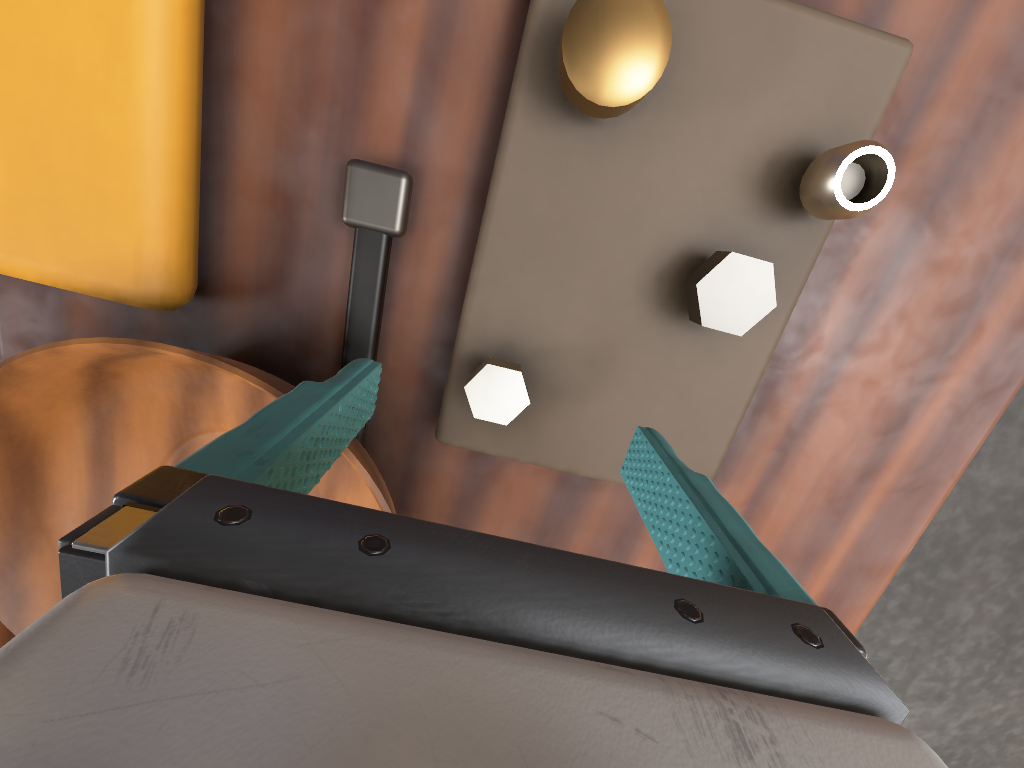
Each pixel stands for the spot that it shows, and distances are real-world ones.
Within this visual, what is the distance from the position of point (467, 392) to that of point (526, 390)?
3.1 cm

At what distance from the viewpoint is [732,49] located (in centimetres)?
19.8

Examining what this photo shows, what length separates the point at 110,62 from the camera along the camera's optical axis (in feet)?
0.629

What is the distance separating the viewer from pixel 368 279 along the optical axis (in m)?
0.244

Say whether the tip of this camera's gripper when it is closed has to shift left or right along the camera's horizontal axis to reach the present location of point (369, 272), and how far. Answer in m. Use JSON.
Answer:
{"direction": "left", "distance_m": 0.078}

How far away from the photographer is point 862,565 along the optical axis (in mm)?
322

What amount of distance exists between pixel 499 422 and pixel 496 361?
0.108 feet

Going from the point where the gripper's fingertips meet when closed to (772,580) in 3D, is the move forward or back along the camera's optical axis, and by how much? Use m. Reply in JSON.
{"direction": "back", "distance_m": 0.085}

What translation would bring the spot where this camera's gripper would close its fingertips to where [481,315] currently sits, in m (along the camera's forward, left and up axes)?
(0.052, 0.014, 0.053)

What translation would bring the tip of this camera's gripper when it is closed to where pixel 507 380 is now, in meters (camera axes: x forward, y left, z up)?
(0.039, 0.000, 0.017)

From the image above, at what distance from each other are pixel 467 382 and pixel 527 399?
0.033 metres

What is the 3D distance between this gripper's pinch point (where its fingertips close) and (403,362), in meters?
0.113

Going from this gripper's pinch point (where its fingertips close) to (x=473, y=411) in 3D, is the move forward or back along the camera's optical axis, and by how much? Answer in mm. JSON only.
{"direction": "forward", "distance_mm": 45}

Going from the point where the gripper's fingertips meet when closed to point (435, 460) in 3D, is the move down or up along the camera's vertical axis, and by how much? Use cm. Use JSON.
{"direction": "down", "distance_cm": 3.7}

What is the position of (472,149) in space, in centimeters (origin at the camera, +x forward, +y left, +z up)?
(23.4, 2.2, 12.8)

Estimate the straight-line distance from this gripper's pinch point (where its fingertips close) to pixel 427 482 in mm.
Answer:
138

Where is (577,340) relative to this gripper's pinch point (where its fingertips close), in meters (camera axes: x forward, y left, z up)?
(0.057, -0.040, 0.040)

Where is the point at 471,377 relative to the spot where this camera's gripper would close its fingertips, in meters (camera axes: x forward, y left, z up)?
(0.045, 0.019, 0.019)

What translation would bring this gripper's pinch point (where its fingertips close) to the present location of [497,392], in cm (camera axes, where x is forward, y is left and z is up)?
(4.1, 0.5, 1.1)

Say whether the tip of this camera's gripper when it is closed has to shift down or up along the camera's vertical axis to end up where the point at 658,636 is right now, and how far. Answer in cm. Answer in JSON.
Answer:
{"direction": "down", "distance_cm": 2.1}
